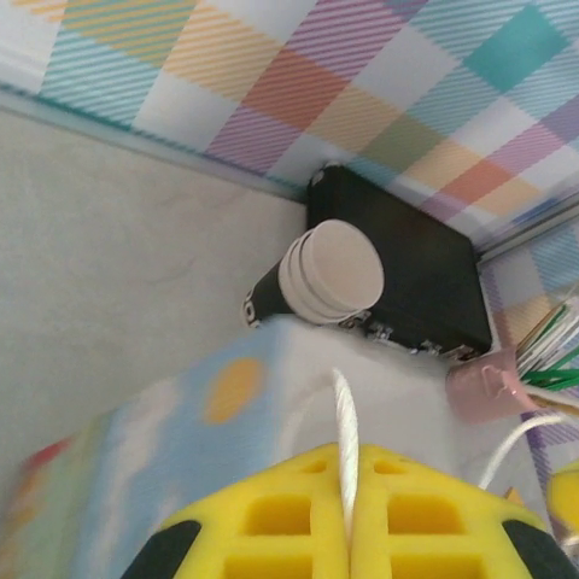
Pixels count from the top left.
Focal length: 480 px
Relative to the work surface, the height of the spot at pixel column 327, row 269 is 142 mm.
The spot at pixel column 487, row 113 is 225 mm above the work surface.
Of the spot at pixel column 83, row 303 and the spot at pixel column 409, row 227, the spot at pixel column 83, row 303 is lower.
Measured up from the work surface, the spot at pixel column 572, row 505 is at 312 mm.
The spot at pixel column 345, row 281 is 142 mm above the work surface.
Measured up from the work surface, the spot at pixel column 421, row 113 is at 178 mm.
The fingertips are 344 mm off the work surface.
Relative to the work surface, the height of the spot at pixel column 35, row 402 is 0 mm.
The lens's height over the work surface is 418 mm.
